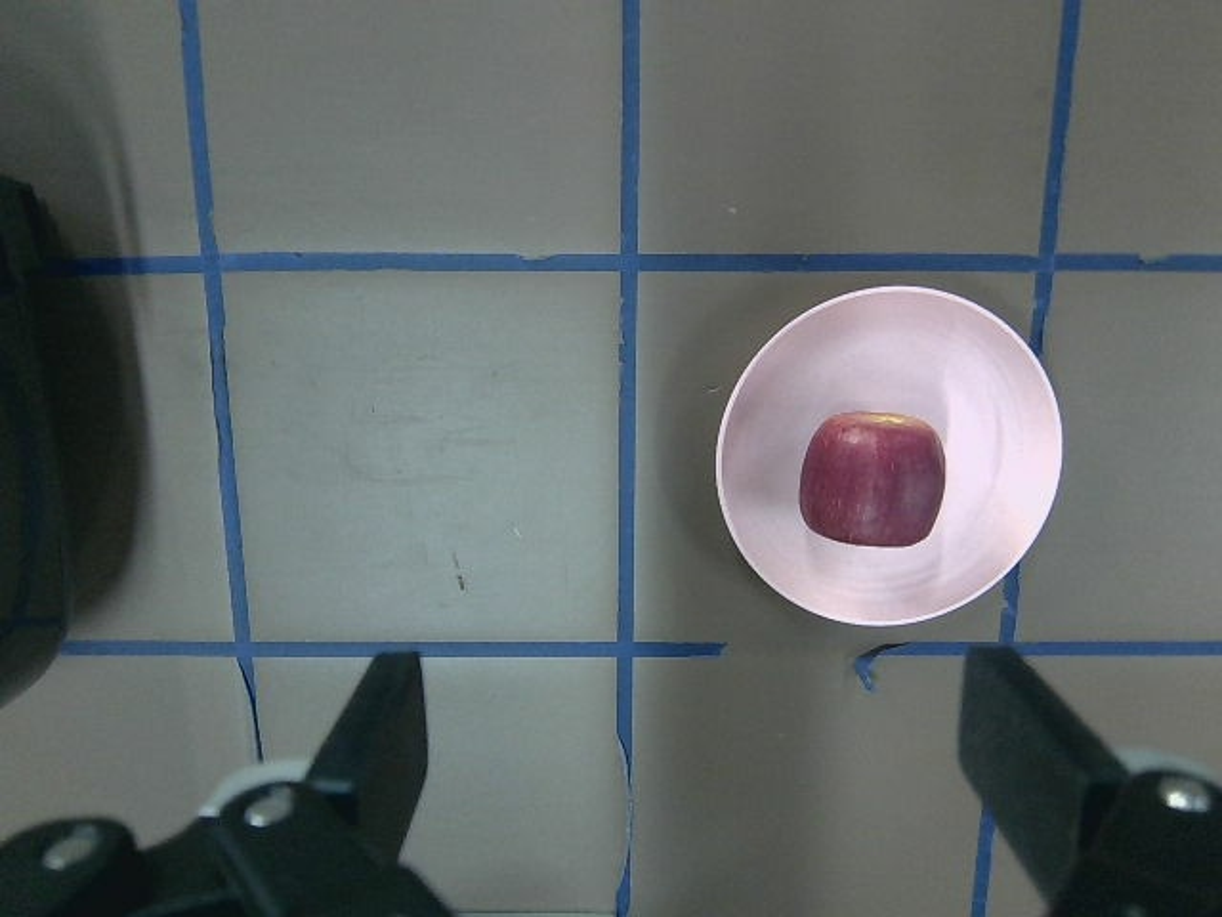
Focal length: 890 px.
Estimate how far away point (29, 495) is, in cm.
45.7
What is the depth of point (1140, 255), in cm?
50.3
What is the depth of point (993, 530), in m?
0.522
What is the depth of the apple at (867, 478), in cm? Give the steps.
Physical size ≈ 7.3 cm
Edges: (800, 478), (944, 478)
Size in pixels = 944 - 800 = 144 px
Depth = focal length · physical size / size in pixels = 890 · 7.3 / 144 = 45.1 cm
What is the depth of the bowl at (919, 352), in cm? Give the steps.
Physical size ≈ 19.3 cm
Edges: (765, 580), (1013, 331)
Size in pixels = √((1013 - 765)² + (580 - 331)²) = 351 px
Depth = focal length · physical size / size in pixels = 890 · 19.3 / 351 = 48.9 cm
